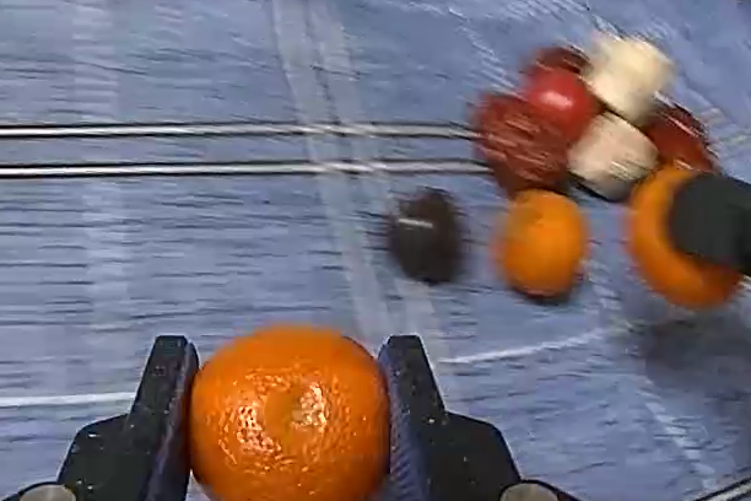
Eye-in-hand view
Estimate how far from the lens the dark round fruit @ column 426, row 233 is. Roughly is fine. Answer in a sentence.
The dark round fruit @ column 426, row 233 lies at roughly 208 millimeters from the camera.
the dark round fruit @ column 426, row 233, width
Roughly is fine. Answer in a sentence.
The width of the dark round fruit @ column 426, row 233 is 24 millimeters.
